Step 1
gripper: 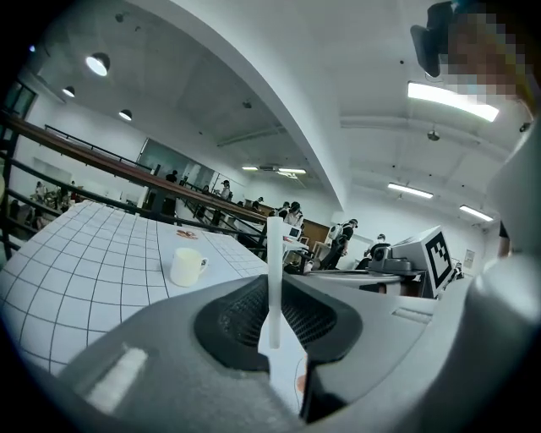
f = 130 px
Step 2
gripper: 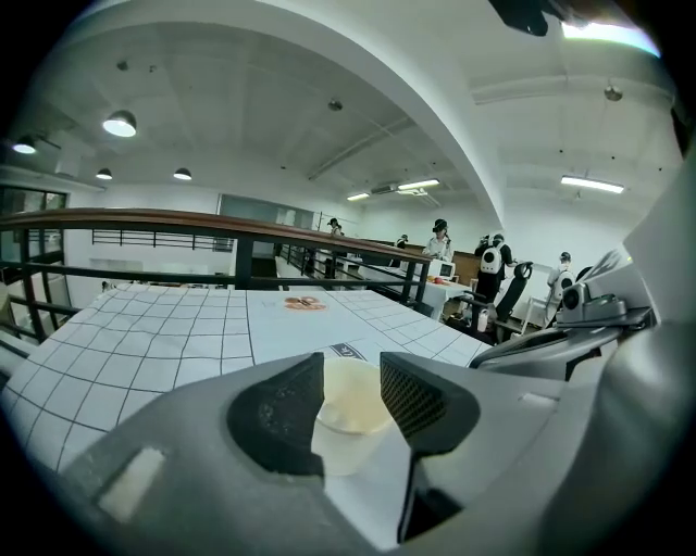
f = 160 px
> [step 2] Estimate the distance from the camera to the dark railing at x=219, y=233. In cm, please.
45
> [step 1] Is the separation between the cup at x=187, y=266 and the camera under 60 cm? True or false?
True
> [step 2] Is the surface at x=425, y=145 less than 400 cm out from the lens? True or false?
True
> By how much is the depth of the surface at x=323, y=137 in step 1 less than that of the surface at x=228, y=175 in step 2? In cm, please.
143
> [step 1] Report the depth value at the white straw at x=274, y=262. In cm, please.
9
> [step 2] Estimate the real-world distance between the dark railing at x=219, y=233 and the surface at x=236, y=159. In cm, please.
450
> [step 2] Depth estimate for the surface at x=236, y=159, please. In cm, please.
307
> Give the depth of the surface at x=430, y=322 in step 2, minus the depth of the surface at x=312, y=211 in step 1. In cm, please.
-382
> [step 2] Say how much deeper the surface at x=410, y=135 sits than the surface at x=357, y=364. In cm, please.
206
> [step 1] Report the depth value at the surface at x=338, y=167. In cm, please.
248
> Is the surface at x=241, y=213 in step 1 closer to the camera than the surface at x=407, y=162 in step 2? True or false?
True
